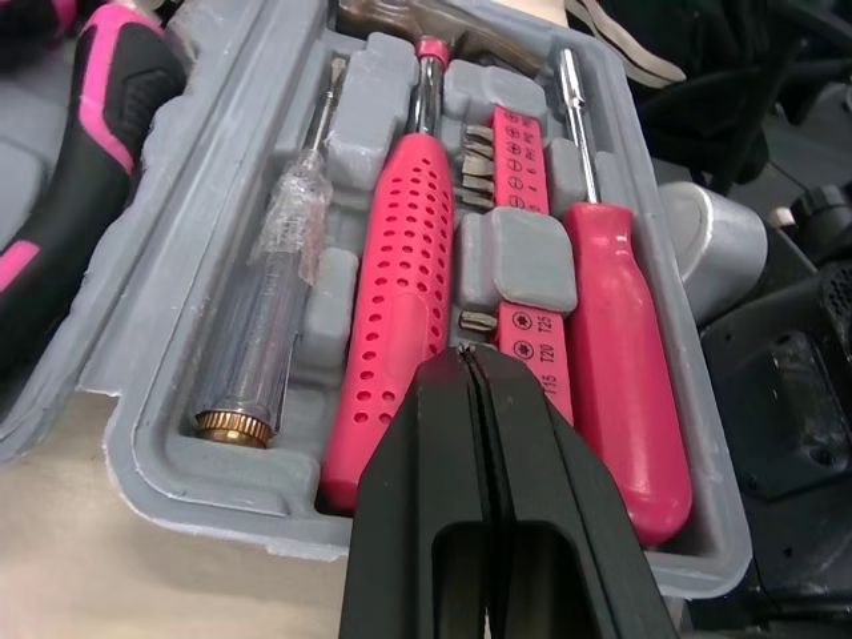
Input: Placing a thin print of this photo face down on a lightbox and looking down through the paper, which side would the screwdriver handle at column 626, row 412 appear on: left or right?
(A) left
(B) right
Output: A
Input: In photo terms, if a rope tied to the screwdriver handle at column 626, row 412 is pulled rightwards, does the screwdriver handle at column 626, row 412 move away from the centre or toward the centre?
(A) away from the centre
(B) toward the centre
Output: A
